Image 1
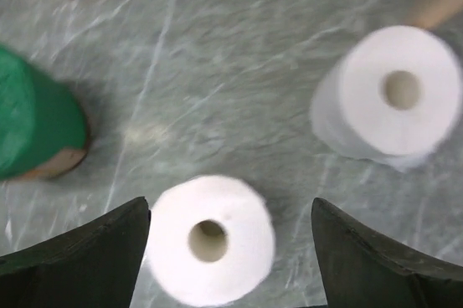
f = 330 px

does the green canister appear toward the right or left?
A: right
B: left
B: left
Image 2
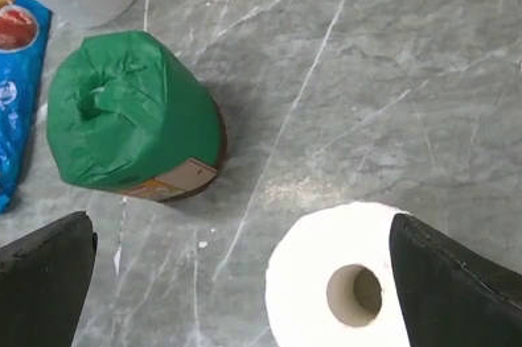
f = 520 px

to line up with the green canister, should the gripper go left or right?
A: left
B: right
A: left
